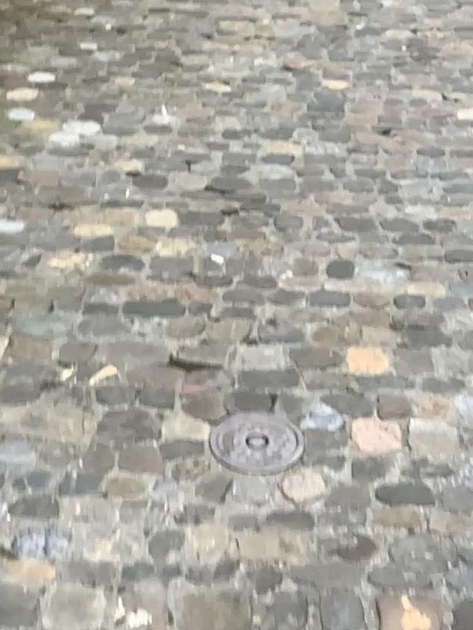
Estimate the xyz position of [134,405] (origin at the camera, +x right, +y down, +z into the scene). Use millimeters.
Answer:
(-210, 186, 2537)

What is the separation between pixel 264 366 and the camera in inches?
105

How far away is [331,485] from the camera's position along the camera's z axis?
7.69 ft

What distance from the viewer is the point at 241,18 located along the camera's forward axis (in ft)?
15.2

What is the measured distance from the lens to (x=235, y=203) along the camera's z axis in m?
3.30

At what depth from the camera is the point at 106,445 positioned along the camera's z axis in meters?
2.43

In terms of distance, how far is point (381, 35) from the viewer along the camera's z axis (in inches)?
178

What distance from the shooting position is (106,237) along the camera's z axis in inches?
123

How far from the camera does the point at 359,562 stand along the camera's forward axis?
7.12 ft

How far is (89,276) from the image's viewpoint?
9.72ft

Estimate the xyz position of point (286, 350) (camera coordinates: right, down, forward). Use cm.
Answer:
(11, 8, 272)

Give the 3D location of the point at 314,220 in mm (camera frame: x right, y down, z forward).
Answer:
(211, -254, 3237)
